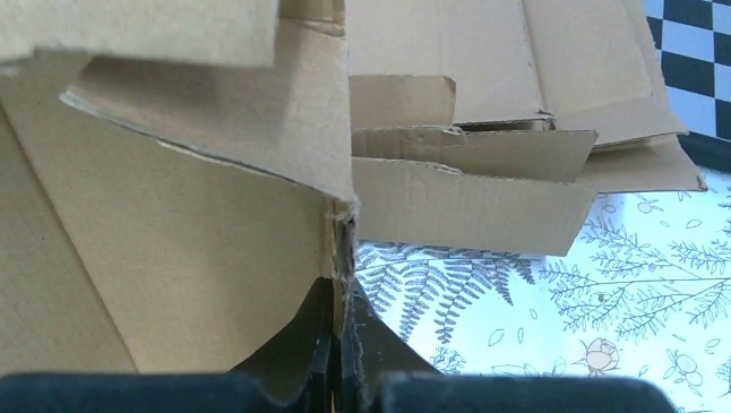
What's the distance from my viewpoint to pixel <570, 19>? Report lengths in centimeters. 34.4 centimeters
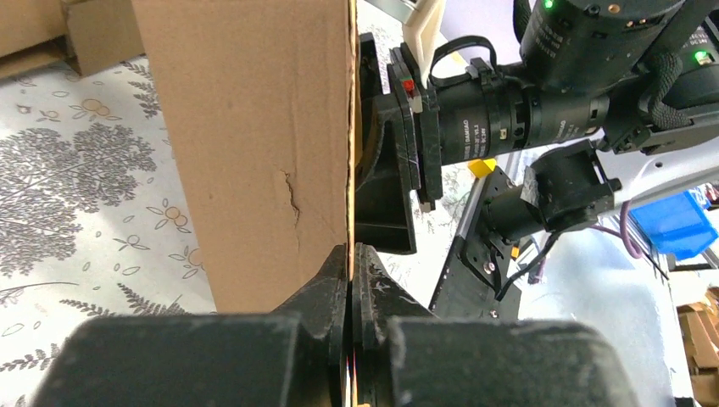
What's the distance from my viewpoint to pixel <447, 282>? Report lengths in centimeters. 39.7 centimeters
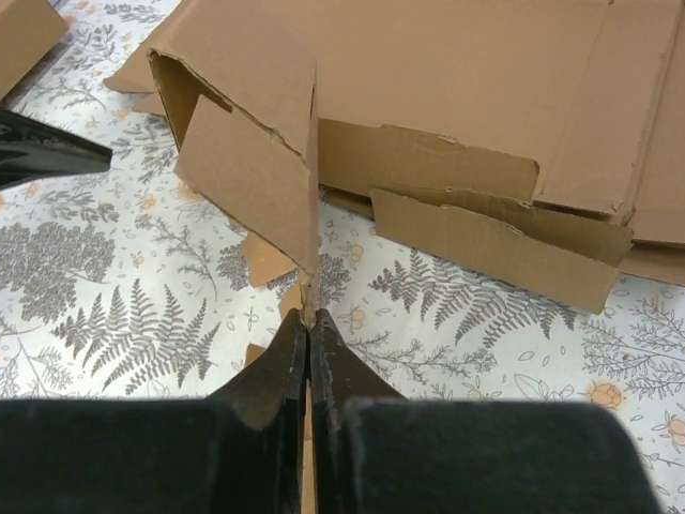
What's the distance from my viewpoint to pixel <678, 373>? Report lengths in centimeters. 33.4 centimeters
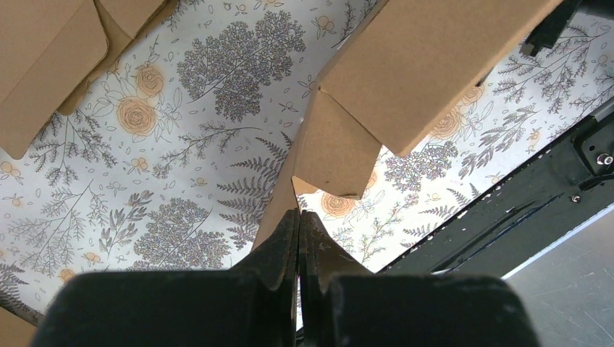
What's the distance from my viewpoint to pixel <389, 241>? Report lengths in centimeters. 39.1 centimeters
